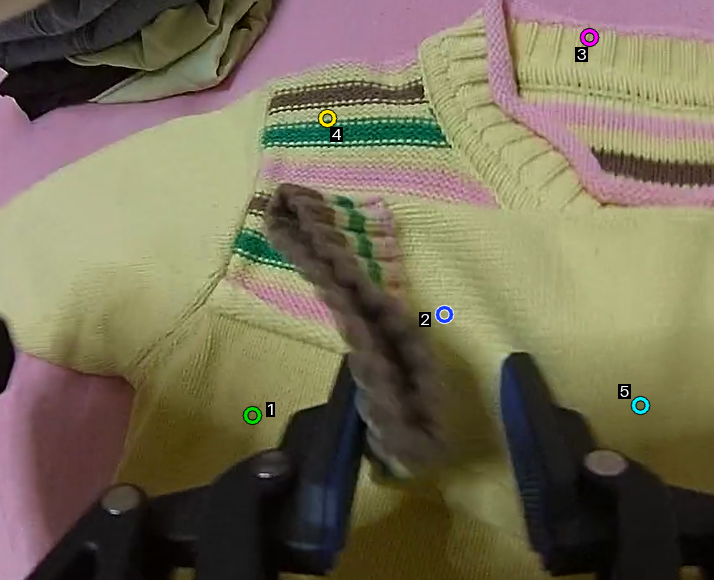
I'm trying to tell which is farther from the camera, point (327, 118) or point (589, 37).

point (327, 118)

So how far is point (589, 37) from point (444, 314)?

around 10.4 cm

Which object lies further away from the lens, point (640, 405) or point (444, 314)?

point (444, 314)

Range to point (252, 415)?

around 15.3 cm

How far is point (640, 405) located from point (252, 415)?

around 11.1 cm

